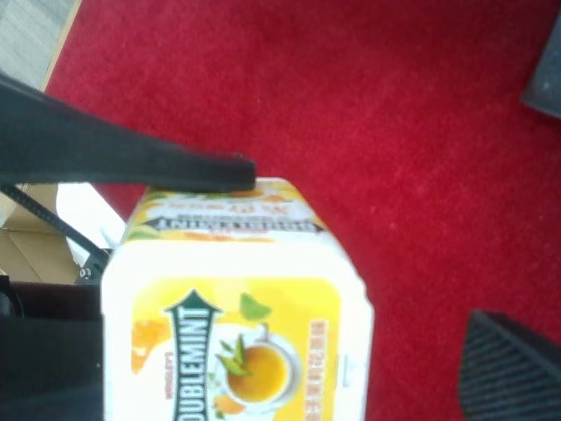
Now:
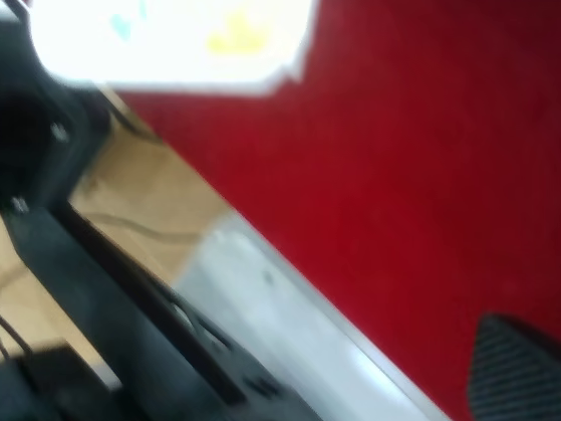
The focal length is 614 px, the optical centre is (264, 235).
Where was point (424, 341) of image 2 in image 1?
out of view
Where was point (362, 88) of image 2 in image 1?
[424, 300]
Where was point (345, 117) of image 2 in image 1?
[408, 326]
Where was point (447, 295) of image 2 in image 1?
out of view
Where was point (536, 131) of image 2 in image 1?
out of view
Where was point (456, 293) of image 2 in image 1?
out of view
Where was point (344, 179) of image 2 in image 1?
[410, 390]
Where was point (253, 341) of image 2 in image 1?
out of view
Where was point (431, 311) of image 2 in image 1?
out of view
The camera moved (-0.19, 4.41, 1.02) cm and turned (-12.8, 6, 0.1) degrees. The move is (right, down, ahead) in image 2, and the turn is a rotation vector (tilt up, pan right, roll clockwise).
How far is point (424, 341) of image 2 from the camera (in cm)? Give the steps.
Same point in image 1: out of view, so can't triangulate
Depth: about 38.4 cm
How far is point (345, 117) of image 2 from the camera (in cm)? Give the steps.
Same point in image 1: (408, 326)
Lens distortion: small
Without the rotation = (408, 326) rotated by (12.8, -6, -0.1) degrees = (340, 187)
Parallax in y = 187 - 117 = 70 px
Pixels from centre = 187 - 235 = -48 px
Depth = (focal length * move down - pixels from centre * move ahead) / parallax = (614 * 4.41 - (-48) * 1.02) / 70 = (2707.74 - (-48.96)) / 70 = 2756.7 / 70 = 39.4 cm
